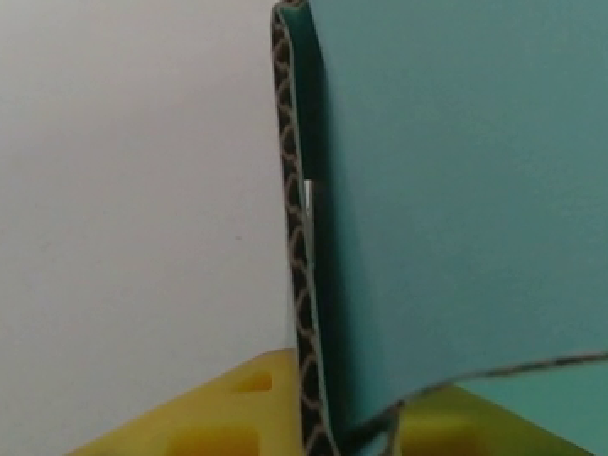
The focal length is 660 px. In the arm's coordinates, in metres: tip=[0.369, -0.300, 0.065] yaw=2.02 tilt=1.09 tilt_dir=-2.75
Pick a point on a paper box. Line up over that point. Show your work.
Paper box: pixel (576, 166)
Where the gripper would land: (313, 394)
Offset right in the image ≈ 0.026 m
Offset up in the image ≈ 0.015 m
Image right, in the arm's axes = (cos(yaw), sin(yaw)) = (cos(2.02), sin(2.02)) = (-0.434, 0.901)
Image up, in the arm's axes = (-sin(yaw), cos(yaw)) = (-0.901, -0.434)
Move = offset right * image right + offset up * image up = 0.026 * (-0.434, 0.901) + 0.015 * (-0.901, -0.434) = (-0.025, 0.017) m
Target = tip + move = (0.369, -0.300) + (-0.025, 0.017) = (0.344, -0.283) m
Distance to move = sqrt((-0.025)^2 + 0.017^2) = 0.030 m
Lined up before the move (within 0.02 m)? 0.030 >= 0.02, so no
